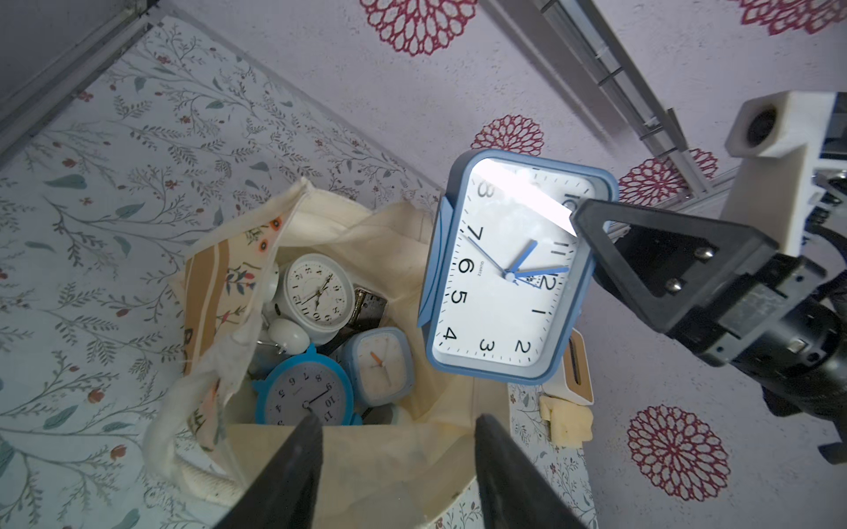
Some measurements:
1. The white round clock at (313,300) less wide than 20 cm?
Yes.
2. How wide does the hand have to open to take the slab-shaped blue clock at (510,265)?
Around 10.1 cm, I'd say.
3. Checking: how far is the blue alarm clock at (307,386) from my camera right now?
33.7 cm from the camera.
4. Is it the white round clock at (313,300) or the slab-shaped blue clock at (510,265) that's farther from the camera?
The white round clock is deeper.
